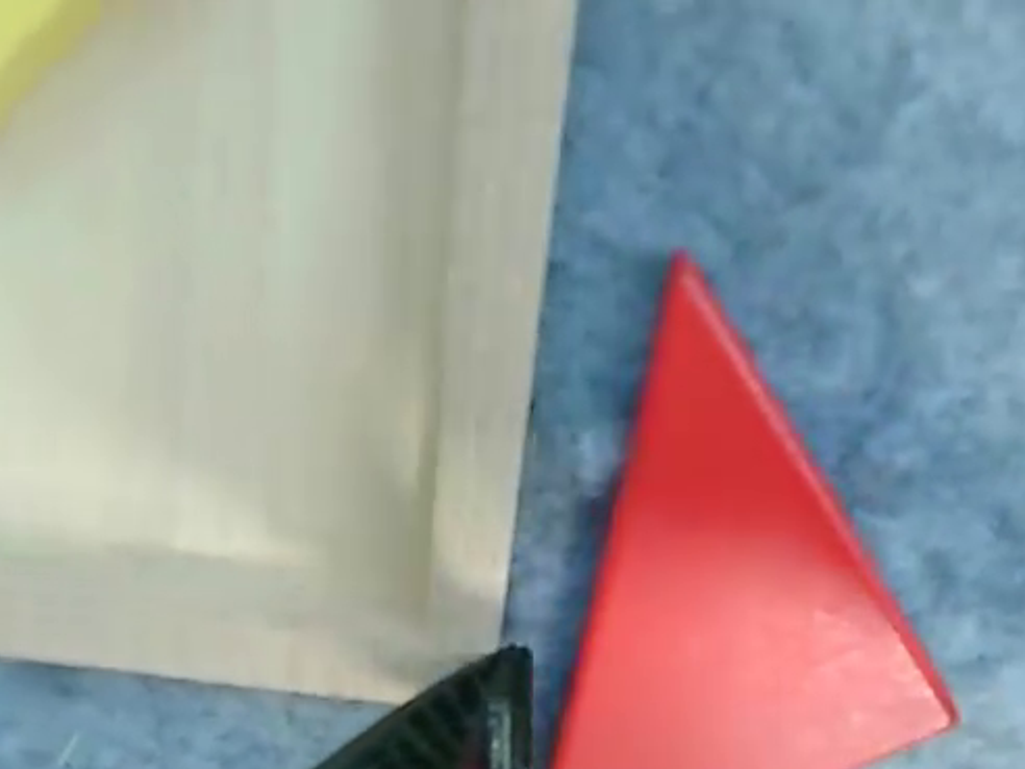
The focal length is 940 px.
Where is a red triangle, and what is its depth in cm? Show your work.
Location: (755, 667)
Opposite edges: (598, 579), (928, 659)
Span in the image = √((928 - 598)² + (659 - 579)²) = 340 px
Actual span ≈ 4.2 cm
Depth = focal length × actual span / span in the image = 940 × 4.2 / 340 = 11.6 cm
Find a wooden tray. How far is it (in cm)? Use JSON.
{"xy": [221, 301], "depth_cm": 10.5}
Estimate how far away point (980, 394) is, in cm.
10.9
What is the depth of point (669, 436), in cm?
10.5
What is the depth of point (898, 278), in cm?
10.3
